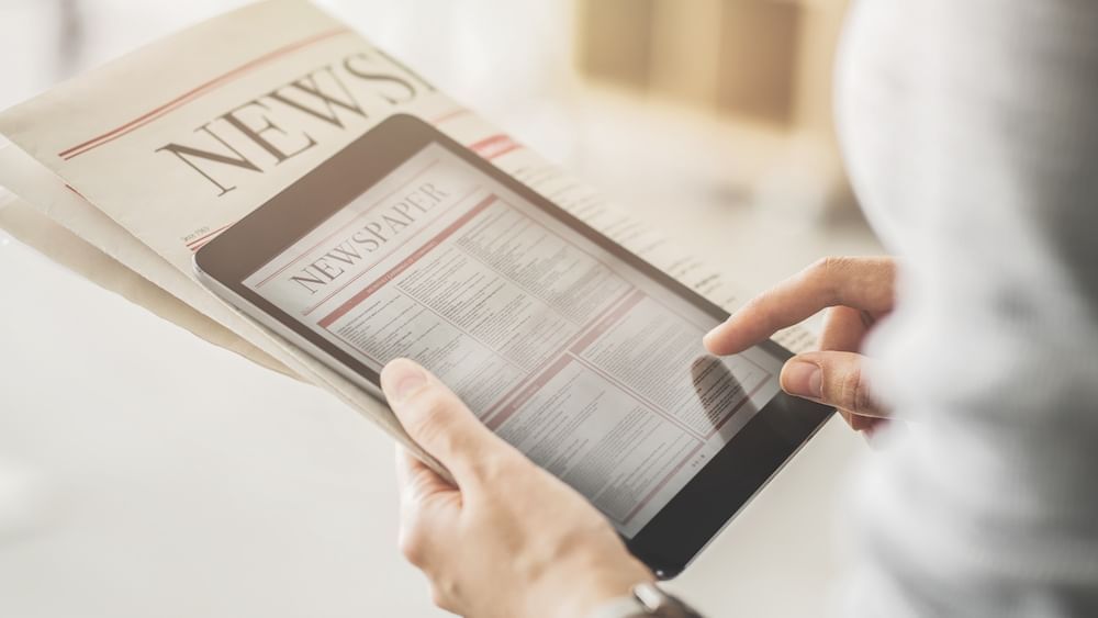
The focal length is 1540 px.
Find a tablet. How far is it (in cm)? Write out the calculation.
Pixel: (519, 330)
Endpoints: (278, 194), (774, 471)
Size in pixels = sqrt((774 - 278)^2 + (471 - 194)^2) = 568 px
True size ≈ 19.0 cm
Distance = focal length * true size / size in pixels = 1540 * 19.0 / 568 = 51.5 cm
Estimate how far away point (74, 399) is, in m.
0.553
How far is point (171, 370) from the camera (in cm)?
57.1
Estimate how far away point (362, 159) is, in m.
0.542
